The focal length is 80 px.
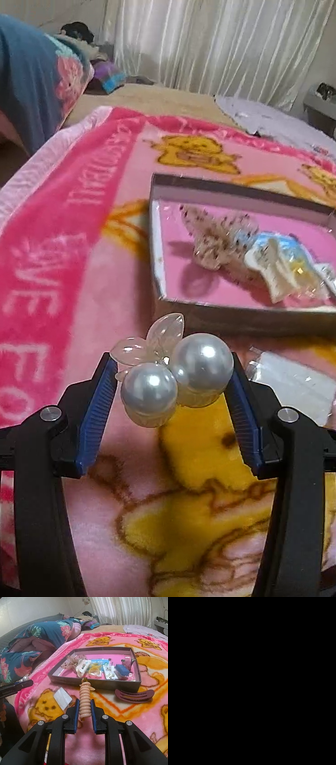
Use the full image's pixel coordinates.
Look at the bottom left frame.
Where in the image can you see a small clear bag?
(63, 698)

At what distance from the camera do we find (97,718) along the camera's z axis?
0.079 metres

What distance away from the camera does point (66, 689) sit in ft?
0.815

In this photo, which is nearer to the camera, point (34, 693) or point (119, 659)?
point (34, 693)

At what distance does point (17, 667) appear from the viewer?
406 millimetres

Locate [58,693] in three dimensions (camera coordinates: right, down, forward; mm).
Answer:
(-74, 37, 224)

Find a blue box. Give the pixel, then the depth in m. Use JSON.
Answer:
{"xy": [122, 670], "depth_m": 0.202}

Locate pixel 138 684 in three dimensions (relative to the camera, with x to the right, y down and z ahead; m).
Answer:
(0.128, 0.007, 0.156)

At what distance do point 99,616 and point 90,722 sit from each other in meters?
2.894

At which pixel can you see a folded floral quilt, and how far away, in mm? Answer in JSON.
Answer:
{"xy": [34, 639], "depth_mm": 503}

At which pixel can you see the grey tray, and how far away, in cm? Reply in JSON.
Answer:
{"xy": [94, 683], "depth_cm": 20.4}

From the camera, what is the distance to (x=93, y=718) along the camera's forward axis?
0.080 m

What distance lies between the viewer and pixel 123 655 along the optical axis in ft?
1.050

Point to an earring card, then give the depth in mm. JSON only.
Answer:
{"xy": [110, 673], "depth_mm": 233}

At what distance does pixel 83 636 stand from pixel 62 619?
5.228ft

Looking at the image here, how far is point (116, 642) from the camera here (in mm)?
451

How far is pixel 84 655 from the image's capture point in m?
0.310

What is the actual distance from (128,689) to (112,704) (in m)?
0.056

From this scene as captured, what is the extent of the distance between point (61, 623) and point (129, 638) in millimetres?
592

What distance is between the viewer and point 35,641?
0.522 metres

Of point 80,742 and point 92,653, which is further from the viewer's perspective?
point 92,653

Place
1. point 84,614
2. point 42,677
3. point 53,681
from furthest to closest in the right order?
point 84,614, point 42,677, point 53,681

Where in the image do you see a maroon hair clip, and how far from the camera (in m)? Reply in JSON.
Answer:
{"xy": [134, 696], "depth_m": 0.162}
